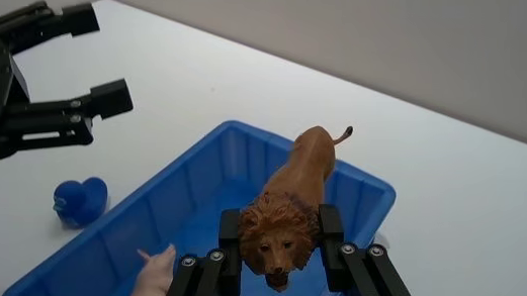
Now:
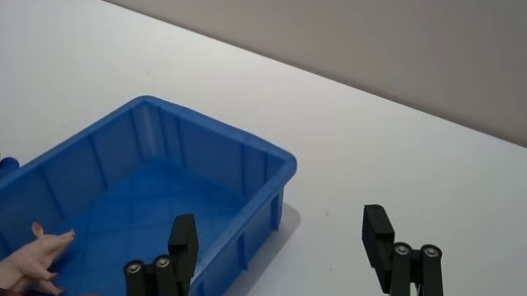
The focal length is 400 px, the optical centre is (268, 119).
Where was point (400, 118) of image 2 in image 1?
[468, 139]
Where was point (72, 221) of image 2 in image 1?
[169, 242]
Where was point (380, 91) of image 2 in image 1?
[444, 110]
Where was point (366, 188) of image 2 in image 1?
[447, 213]
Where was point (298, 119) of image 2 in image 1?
[368, 140]
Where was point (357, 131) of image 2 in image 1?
[428, 153]
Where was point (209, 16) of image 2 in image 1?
[266, 32]
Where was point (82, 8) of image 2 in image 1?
[135, 22]
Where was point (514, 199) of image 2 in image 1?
out of view
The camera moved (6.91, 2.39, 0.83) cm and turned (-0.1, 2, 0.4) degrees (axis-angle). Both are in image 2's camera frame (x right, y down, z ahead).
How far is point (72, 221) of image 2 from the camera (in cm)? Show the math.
In image 1: (169, 242)
Lens distortion: small
Without the rotation = (169, 242) rotated by (0.1, -2, -0.4) degrees = (155, 243)
Disparity in x = 155 - 72 = 83 px
Pixels from centre = 155 - 268 = -113 px
Depth = (focal length × move right - pixels from centre × move ahead) / disparity = (400 × 6.91 - (-113) × 0.83) / 83 = (2764 - (-93.79)) / 83 = 2857.79 / 83 = 34.4 cm
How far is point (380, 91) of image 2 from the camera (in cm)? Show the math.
In image 1: (444, 110)
Lens distortion: small
Without the rotation = (444, 110) rotated by (0.1, -2, -0.4) degrees = (428, 108)
Disparity in x = 428 - 380 = 48 px
Pixels from centre = 428 - 268 = 160 px
Depth = (focal length × move right - pixels from centre × move ahead) / disparity = (400 × 6.91 - 160 × 0.83) / 48 = (2764 - 132.8) / 48 = 2631.2 / 48 = 54.8 cm
